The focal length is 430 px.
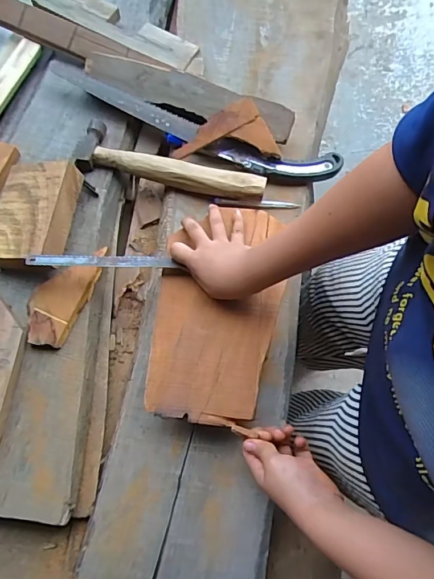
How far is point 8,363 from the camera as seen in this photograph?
559mm

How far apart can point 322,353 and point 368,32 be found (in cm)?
139.8

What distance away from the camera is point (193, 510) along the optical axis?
0.540m

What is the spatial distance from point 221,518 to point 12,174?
21.86 inches

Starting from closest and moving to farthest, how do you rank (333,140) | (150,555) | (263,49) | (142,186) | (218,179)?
1. (150,555)
2. (218,179)
3. (142,186)
4. (263,49)
5. (333,140)

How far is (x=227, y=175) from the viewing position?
651 millimetres

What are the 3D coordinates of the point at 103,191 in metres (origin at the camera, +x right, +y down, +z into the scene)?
(-0.176, -0.153, 0.671)

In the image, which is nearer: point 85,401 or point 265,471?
point 265,471

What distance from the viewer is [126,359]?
63.4 centimetres

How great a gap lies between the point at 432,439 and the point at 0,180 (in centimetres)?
66.5

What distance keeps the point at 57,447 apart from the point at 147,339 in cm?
17.7

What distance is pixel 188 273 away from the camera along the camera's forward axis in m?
0.571

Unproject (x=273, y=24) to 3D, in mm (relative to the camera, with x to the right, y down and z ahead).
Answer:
(106, -503, 819)

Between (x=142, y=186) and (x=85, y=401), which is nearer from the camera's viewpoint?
(x=85, y=401)

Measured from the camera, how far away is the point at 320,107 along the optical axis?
2.499 ft

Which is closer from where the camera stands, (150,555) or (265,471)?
(265,471)

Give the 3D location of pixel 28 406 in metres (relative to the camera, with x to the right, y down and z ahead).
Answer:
(-0.245, 0.152, 0.562)

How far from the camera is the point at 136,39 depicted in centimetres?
74.6

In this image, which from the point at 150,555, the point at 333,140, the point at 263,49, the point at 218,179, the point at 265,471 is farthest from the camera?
the point at 333,140

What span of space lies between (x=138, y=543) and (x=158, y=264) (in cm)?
34.4

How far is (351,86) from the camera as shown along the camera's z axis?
1.587 meters

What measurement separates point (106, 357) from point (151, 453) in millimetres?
149

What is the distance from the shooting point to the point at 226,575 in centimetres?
51.8
